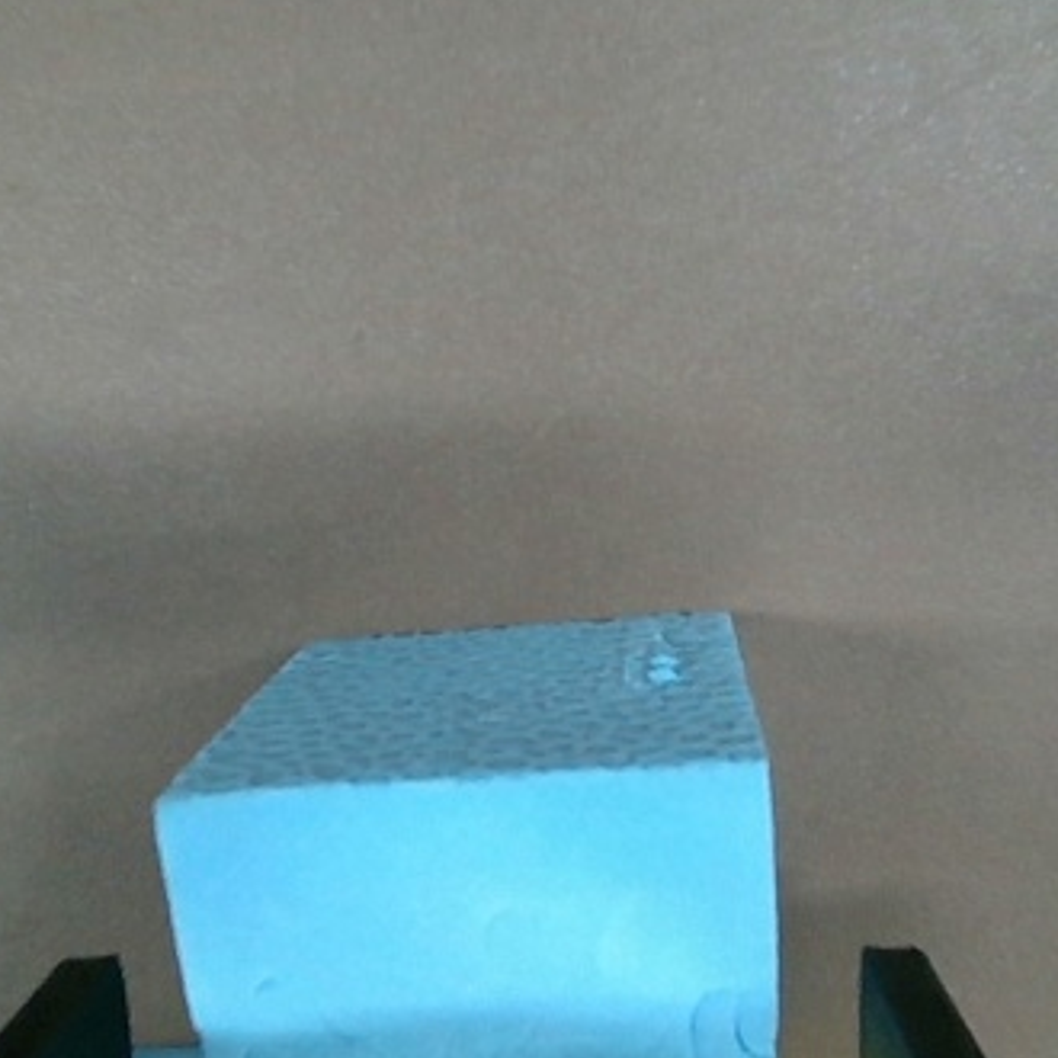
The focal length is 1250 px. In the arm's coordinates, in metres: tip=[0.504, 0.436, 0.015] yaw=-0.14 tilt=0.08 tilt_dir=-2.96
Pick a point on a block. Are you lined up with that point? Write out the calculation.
Block: at (476, 857)
Going straight down, the gripper lands at: (496, 976)
Offset right in the image ≈ 0.004 m
Offset up in the image ≈ 0.035 m
Image right, in the arm's axes = (cos(yaw), sin(yaw)) = (cos(-0.14), sin(-0.14)) = (0.990, -0.140)
Image up, in the arm's axes = (-sin(yaw), cos(yaw)) = (0.140, 0.990)
Move = offset right * image right + offset up * image up = 0.004 * (0.990, -0.140) + 0.035 * (0.140, 0.990) = (0.009, 0.034) m
Target = tip + move = (0.504, 0.436) + (0.009, 0.034) = (0.513, 0.470) m
Distance to move = sqrt(0.009^2 + 0.034^2) = 0.035 m
Lined up (within 0.02 m)? 0.035 >= 0.02, so no
